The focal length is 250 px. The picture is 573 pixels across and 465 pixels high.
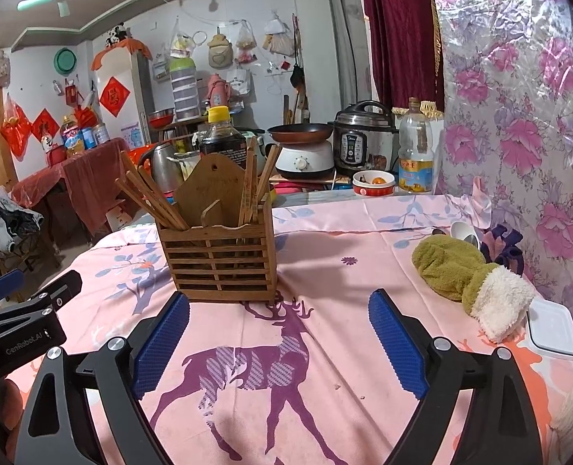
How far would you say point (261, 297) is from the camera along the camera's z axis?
1.049ft

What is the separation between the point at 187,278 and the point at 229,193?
133mm

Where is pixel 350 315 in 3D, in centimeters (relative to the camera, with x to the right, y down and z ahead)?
(7.9, 10.2, 28.2)

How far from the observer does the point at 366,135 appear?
793 millimetres

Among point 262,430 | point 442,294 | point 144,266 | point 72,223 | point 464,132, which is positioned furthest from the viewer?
point 72,223

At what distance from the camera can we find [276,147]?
235 millimetres

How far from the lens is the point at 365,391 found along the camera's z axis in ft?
0.612

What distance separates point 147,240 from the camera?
0.542 meters

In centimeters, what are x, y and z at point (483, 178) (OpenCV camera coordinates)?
(47.9, -12.5, 44.0)

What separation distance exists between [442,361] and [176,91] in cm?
235.2

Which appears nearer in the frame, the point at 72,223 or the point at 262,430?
the point at 262,430

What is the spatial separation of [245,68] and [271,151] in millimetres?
2326

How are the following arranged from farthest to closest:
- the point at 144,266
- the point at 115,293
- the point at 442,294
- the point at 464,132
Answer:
the point at 464,132 → the point at 144,266 → the point at 115,293 → the point at 442,294

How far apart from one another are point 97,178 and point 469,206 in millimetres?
2156

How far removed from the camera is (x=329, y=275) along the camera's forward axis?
0.361m

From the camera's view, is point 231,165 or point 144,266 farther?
point 144,266

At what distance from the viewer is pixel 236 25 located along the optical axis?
1712 millimetres

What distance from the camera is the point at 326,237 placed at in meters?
0.469

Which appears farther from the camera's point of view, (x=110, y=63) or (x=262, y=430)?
(x=110, y=63)

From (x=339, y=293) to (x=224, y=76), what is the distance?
2.365 metres

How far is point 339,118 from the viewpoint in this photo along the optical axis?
87.3 cm

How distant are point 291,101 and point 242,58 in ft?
2.206

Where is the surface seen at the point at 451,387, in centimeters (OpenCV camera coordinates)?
(4.4, 4.1, 4.4)
